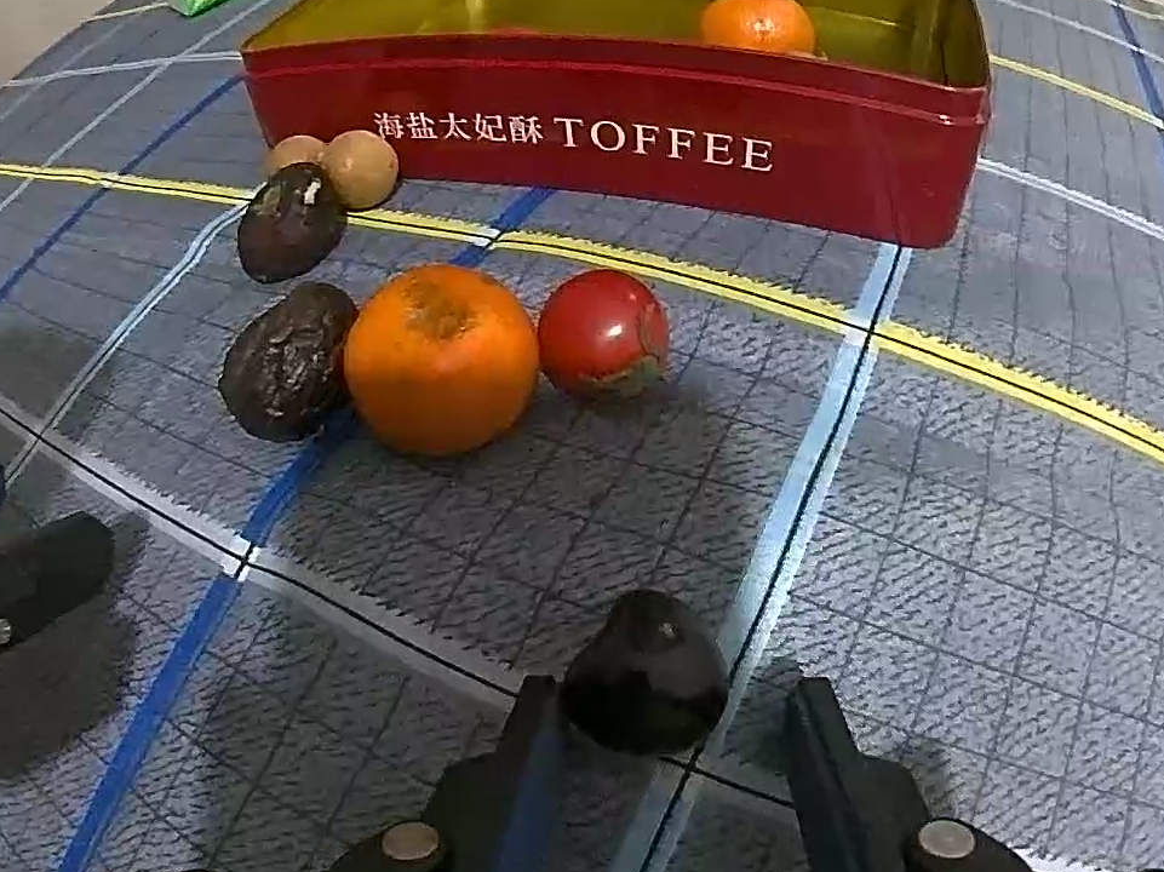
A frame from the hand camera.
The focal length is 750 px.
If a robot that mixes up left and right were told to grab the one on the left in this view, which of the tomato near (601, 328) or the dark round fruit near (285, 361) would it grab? the tomato
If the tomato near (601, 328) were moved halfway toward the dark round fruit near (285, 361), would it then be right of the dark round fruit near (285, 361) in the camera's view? yes
